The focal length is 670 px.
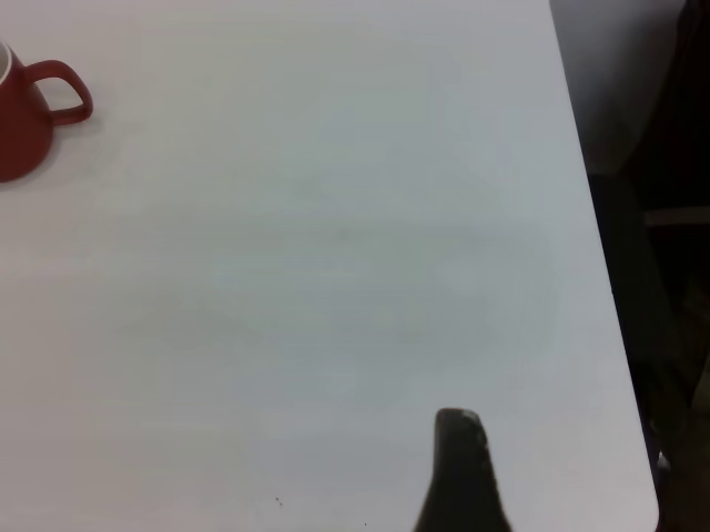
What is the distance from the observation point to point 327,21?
0.638 metres

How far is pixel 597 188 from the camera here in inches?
26.64

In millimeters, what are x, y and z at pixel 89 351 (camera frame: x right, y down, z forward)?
(-182, 57, 478)

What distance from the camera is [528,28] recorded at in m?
0.641

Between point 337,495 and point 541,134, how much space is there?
0.346 meters

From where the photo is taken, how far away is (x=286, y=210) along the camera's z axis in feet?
1.766

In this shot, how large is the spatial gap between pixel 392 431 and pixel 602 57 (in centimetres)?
62.6

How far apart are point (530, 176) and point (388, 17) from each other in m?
0.215

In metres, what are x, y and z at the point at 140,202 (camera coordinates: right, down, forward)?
(-0.165, -0.055, 0.538)

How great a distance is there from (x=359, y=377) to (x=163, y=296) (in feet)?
0.515

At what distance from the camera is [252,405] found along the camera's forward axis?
1.518 ft

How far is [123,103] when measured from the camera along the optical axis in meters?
0.584

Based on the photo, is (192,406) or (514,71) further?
(514,71)

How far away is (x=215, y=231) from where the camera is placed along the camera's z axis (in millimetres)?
527

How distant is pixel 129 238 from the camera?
0.522 m

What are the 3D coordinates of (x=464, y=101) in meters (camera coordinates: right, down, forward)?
(0.102, -0.150, 0.597)

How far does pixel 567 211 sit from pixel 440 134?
0.123 m

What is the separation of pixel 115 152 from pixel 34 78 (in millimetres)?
79

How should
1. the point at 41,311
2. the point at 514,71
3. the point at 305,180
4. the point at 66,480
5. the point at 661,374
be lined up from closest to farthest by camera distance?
the point at 66,480 < the point at 41,311 < the point at 305,180 < the point at 514,71 < the point at 661,374

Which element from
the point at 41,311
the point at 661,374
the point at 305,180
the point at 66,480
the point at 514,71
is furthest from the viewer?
the point at 661,374

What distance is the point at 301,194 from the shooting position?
54.5 centimetres

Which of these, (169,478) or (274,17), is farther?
(274,17)

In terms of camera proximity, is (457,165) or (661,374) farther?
(661,374)
